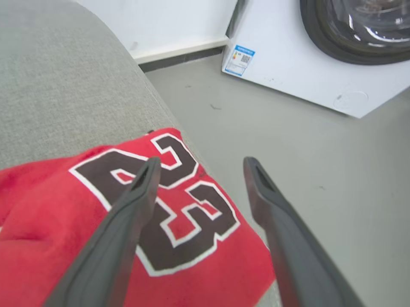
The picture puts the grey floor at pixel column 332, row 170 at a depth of 670mm.
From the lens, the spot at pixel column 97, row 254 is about 60mm away.
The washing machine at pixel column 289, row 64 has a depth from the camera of 726mm.
